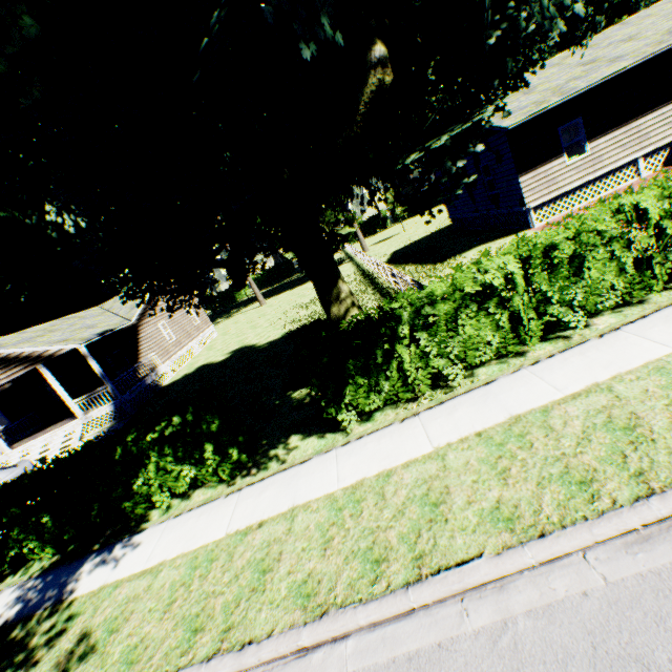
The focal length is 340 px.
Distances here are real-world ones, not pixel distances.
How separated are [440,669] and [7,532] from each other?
1001 centimetres

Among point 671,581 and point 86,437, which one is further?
point 86,437

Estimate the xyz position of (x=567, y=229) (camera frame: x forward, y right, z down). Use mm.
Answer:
(6336, 4366, -2010)

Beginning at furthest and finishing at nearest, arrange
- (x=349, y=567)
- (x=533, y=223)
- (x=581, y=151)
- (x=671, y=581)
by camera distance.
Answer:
(x=581, y=151)
(x=533, y=223)
(x=349, y=567)
(x=671, y=581)

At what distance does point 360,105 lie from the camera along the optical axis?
5441mm

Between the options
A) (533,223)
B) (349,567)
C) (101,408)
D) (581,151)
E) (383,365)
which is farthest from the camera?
(581,151)

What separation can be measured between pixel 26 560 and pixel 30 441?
44.1 feet

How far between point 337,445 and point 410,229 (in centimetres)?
3758

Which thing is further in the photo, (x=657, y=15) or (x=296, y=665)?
(x=657, y=15)

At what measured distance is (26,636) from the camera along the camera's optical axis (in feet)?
19.5

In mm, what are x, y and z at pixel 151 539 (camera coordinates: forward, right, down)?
(6922, -3796, 4186)

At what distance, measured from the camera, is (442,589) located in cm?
364

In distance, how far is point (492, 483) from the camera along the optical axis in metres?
4.52

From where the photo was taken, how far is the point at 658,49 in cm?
1245

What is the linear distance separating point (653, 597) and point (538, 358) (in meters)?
4.18

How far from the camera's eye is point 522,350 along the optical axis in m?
7.19

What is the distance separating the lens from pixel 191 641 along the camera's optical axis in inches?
175

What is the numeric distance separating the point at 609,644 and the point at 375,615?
7.00 feet

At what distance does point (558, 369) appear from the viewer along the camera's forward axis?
5.99 metres

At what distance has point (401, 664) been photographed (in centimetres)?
332

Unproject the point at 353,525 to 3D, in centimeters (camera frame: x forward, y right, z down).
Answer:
(493, 25, 278)

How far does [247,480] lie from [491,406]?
5.20m
